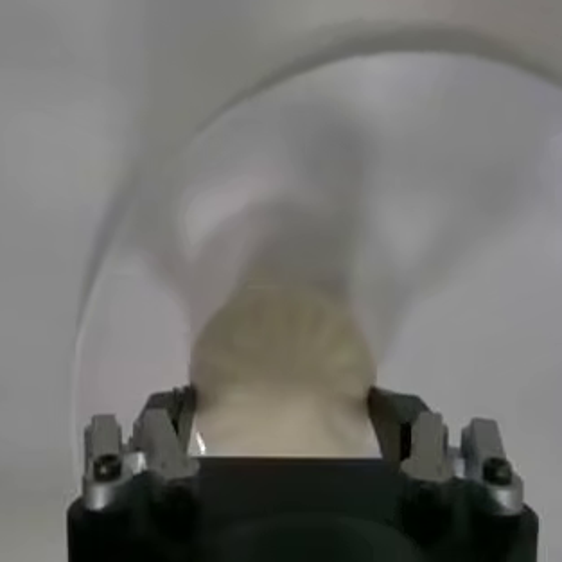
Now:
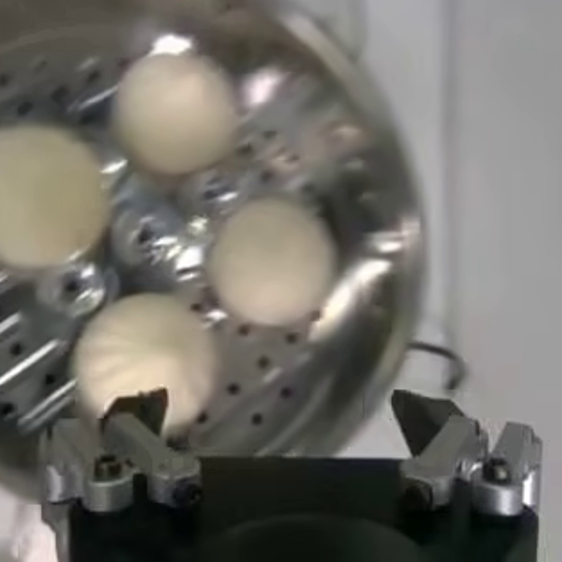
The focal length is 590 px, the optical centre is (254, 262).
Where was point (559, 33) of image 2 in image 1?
out of view
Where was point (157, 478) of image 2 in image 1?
on the gripper
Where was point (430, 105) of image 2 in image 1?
out of view
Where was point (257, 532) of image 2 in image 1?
on the gripper
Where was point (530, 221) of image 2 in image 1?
out of view
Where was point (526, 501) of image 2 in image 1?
on the gripper
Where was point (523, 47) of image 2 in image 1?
out of view
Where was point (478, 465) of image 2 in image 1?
on the gripper
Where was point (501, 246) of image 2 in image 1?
out of view
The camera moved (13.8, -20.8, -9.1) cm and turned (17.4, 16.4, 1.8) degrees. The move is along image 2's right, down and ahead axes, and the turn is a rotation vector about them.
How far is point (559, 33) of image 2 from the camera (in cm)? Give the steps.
Match in image 1: out of view, so can't triangulate
Estimated depth ≈ 56.4 cm
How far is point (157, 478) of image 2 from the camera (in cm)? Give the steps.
Match in image 1: it moves with the camera, so can't triangulate
Estimated depth ≈ 14.4 cm
